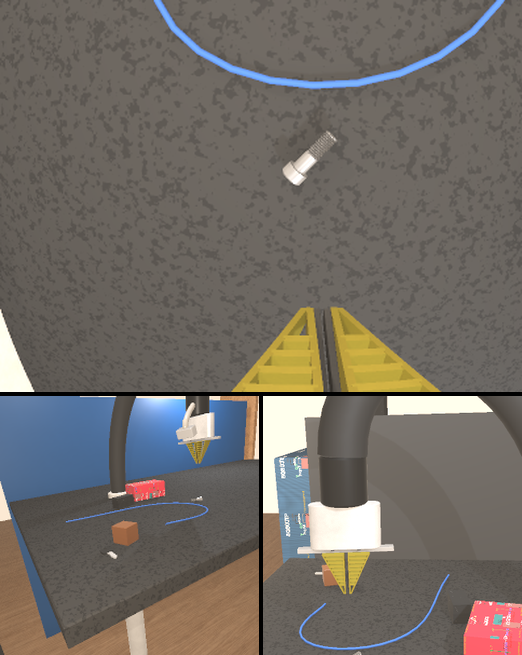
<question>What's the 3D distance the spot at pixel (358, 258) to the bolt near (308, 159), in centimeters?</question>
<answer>7.5</answer>
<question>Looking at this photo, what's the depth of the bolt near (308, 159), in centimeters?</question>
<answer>17.8</answer>
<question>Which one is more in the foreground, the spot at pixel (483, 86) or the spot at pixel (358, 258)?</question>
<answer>spot at pixel (483, 86)</answer>
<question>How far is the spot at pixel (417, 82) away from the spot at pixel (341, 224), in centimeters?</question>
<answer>9.2</answer>
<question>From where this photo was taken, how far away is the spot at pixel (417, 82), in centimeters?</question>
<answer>16.5</answer>
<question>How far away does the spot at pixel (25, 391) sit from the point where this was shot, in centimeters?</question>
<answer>64.0</answer>
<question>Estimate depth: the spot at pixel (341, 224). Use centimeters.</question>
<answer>20.1</answer>
